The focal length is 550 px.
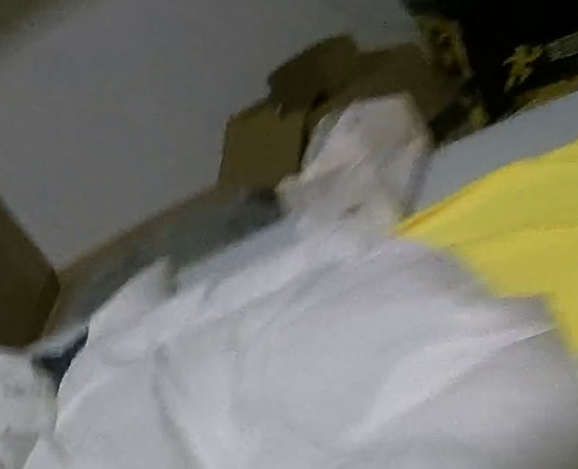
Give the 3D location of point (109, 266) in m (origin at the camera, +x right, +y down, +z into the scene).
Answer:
(-0.669, 0.112, 1.990)

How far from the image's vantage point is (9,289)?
1.658m

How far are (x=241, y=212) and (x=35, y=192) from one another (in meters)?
0.803

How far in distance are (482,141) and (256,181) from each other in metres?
0.901

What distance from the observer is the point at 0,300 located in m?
1.573

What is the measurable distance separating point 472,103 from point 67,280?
1.593 metres

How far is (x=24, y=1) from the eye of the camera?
64.18 inches

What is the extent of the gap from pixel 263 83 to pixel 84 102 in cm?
62.0

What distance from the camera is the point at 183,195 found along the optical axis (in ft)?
6.604

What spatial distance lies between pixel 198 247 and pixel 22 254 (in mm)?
693

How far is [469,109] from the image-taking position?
1.485 m

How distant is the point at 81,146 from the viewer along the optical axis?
1.877 m

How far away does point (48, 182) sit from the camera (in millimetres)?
1913

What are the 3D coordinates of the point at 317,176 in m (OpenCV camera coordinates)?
(0.025, -0.048, 0.455)

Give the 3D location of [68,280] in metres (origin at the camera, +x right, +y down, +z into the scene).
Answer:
(-0.854, 0.162, 2.026)

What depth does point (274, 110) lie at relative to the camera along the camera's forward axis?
141.5 cm

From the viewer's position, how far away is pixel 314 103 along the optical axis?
1.486m

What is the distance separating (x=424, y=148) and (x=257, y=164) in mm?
911
